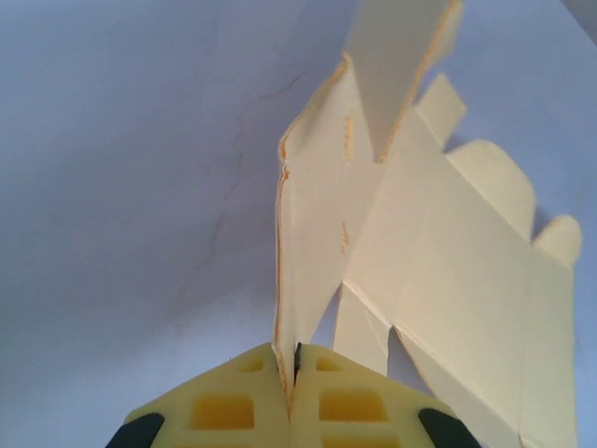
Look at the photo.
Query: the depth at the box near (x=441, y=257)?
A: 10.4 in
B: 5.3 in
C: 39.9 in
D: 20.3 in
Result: A
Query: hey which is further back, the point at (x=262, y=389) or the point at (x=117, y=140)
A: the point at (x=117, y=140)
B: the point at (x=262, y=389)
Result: A
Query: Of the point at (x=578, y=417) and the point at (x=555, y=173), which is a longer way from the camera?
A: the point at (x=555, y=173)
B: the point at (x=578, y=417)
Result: A
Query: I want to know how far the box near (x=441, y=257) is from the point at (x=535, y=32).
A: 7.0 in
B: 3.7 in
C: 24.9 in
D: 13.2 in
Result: D
